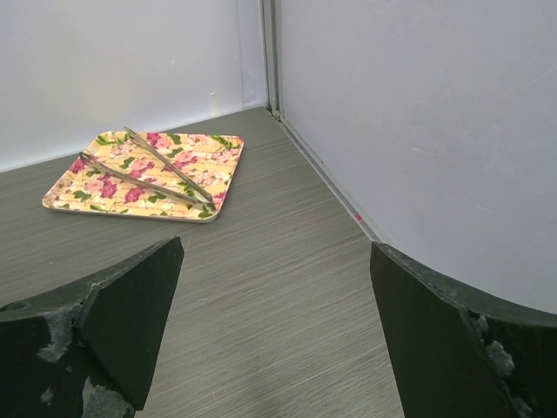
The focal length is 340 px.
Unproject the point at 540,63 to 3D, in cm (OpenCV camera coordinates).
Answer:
(19.4, -10.8, 25.1)

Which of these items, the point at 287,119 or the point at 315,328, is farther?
the point at 287,119

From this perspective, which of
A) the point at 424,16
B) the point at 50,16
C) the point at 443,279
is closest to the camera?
the point at 443,279

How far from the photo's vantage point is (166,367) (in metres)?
0.36

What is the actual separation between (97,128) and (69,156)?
0.250 ft

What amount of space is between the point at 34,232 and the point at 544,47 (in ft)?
2.10

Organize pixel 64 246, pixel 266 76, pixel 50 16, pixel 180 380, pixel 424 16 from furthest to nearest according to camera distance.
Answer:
pixel 266 76, pixel 50 16, pixel 64 246, pixel 180 380, pixel 424 16

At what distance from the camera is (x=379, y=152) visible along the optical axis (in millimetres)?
476

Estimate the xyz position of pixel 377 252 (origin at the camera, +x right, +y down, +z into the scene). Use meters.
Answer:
(0.040, 0.018, 0.140)

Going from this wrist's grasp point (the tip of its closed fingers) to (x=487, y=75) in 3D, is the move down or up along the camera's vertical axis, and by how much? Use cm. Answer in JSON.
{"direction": "up", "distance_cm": 13.3}

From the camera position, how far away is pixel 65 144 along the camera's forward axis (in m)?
0.66

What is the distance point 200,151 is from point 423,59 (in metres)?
0.41

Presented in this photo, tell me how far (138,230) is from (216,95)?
1.180ft

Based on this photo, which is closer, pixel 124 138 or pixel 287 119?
pixel 124 138

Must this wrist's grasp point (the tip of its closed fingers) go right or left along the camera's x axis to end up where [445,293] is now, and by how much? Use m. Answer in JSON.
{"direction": "right", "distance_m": 0.046}

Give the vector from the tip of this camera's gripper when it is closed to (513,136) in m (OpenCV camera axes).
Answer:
(0.202, -0.080, 0.138)

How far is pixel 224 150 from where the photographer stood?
2.061ft

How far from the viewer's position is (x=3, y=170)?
63.1cm

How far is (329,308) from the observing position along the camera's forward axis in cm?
40.6

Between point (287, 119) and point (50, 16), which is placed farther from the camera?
point (287, 119)

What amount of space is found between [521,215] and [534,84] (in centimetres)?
11.2

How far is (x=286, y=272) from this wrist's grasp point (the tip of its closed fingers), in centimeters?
30.3

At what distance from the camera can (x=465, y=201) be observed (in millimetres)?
357

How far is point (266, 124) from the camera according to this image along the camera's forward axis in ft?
2.27

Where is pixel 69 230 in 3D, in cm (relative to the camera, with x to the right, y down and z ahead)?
(-31.8, 3.3, 51.0)

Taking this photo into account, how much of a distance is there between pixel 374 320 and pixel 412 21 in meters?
0.33

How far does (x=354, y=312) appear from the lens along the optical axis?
0.40m
